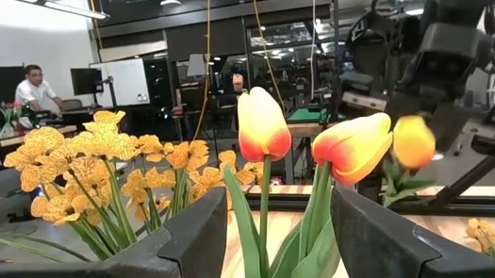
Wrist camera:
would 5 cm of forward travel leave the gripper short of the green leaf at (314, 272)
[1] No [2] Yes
1
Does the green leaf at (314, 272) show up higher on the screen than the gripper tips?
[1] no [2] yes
1
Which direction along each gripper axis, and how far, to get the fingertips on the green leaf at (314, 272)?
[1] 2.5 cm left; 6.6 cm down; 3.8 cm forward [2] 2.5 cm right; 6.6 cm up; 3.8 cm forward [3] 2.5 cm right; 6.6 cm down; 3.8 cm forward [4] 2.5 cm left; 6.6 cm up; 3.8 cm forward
3
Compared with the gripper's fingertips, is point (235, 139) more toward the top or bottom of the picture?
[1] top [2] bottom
1
